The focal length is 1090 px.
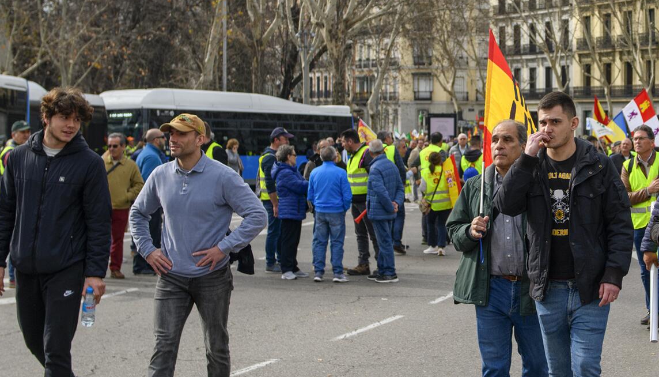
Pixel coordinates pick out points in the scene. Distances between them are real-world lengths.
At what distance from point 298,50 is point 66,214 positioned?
123 ft

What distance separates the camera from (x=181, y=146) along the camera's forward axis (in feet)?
19.1

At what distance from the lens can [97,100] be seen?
3029 centimetres

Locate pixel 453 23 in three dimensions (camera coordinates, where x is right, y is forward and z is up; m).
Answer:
(5.69, 49.52, 7.57)

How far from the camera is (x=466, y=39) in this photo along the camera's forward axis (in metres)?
70.4

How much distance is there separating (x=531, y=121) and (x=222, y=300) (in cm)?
294

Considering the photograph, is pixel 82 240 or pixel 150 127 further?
pixel 150 127

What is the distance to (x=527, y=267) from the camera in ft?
17.1

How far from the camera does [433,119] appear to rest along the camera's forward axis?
3695 cm

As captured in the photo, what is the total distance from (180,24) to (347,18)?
12.3 m

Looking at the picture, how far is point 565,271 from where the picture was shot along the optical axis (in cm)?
501

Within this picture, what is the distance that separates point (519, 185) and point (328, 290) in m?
7.29

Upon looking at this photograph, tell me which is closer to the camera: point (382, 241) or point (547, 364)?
point (547, 364)

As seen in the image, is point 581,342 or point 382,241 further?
point 382,241

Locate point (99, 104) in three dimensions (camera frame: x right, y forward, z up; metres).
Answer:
(-6.33, 30.19, 2.33)

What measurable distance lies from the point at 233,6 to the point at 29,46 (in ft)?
28.5

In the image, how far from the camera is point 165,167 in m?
6.04

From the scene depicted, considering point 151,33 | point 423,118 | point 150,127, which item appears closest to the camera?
point 150,127

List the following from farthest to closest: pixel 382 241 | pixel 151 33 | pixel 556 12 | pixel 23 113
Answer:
pixel 556 12 > pixel 151 33 > pixel 23 113 > pixel 382 241

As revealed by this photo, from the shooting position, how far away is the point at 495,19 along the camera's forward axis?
72.2 metres

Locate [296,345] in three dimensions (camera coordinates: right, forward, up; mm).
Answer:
(-263, 8709, -1248)

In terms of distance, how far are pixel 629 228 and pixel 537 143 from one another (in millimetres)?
590

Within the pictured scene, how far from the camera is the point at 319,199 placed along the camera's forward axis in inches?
512
